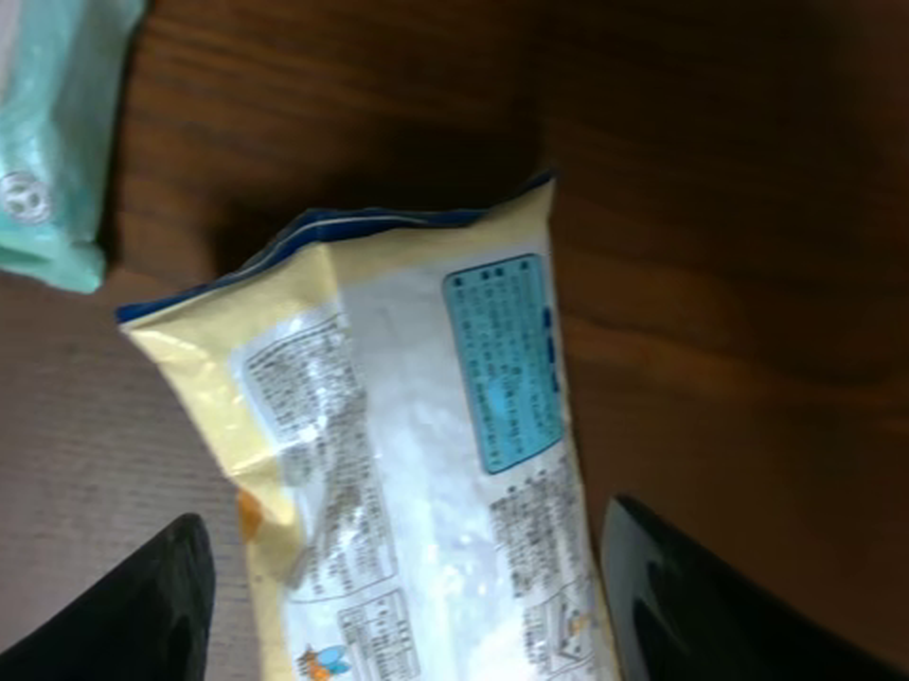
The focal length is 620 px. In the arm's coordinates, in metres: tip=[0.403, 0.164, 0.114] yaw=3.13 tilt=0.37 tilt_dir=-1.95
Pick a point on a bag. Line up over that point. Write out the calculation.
Bag: at (356, 360)
Going straight down, the gripper lands at: (354, 440)
Offset right in the image ≈ 0.001 m
Offset up in the image ≈ 0.023 m
Image right, in the arm's axes = (cos(yaw), sin(yaw)) = (cos(3.13), sin(3.13)) = (-1.000, 0.012)
Image up, in the arm's axes = (-sin(yaw), cos(yaw)) = (-0.012, -1.000)
Move = offset right · image right + offset up · image up = 0.001 · (-1.000, 0.012) + 0.023 · (-0.012, -1.000) = (-0.001, -0.023) m
New position = tip + move = (0.403, 0.164) + (-0.001, -0.023) = (0.402, 0.141) m
Length of the move = √((-0.001)² + (-0.023)²) = 0.023 m
Lined up to begin with (within 0.02 m)? 0.023 ≥ 0.02, so no
